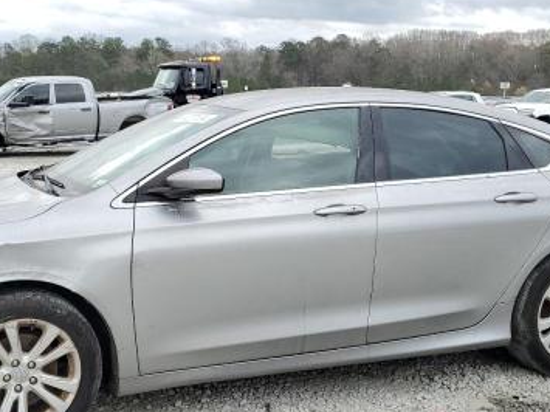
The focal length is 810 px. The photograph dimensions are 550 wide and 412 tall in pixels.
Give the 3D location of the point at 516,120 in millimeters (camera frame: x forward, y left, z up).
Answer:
(4577, -1333, 477)

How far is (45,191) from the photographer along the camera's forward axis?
395cm

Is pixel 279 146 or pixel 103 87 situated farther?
pixel 103 87

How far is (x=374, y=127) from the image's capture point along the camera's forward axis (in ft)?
13.5

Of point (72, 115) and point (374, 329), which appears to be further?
point (72, 115)

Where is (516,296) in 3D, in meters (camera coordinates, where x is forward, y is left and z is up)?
(4.29, -1.25, -0.47)

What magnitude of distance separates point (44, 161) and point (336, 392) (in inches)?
569

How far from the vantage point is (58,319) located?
334 cm

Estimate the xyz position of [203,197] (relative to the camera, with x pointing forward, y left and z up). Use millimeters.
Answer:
(3618, 320, 38)

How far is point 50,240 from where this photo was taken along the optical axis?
3382 millimetres

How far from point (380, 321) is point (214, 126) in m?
1.24

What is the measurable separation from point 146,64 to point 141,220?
77.9 meters

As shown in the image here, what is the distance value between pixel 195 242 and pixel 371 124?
115cm

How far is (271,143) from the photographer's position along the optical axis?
389 cm

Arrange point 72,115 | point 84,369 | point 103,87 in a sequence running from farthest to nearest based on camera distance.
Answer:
point 103,87 > point 72,115 > point 84,369

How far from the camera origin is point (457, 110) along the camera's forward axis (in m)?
4.40

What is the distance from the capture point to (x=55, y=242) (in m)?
3.39

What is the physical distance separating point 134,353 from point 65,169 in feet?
4.12

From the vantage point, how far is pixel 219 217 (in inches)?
143

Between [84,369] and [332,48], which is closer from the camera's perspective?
[84,369]

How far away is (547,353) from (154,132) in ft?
7.79

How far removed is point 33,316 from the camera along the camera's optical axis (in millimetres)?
3310

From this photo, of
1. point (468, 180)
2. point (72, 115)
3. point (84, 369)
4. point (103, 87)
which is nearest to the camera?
point (84, 369)
